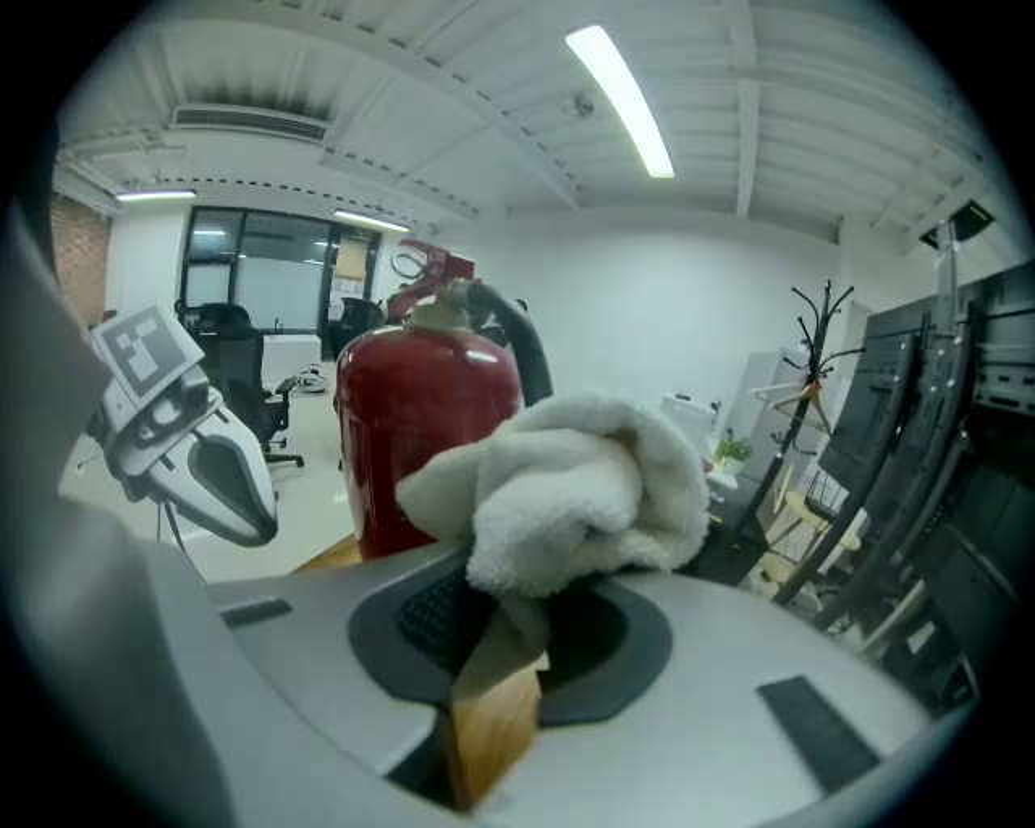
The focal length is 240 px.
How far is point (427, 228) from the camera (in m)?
3.71
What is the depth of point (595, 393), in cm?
8.4
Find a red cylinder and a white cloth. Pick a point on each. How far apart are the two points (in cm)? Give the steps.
Red cylinder: at (418, 392), depth ≈ 12.0 cm
White cloth: at (584, 484), depth ≈ 6.9 cm
Difference in the image plane ≈ 7.7 cm
Depth difference = 12.0 - 6.9 = 5.1 cm
Distance = sqrt(difference in the image plane^2 + depth difference^2) = sqrt(7.7^2 + 5.1^2) = 9.2 cm
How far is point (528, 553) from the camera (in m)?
0.07
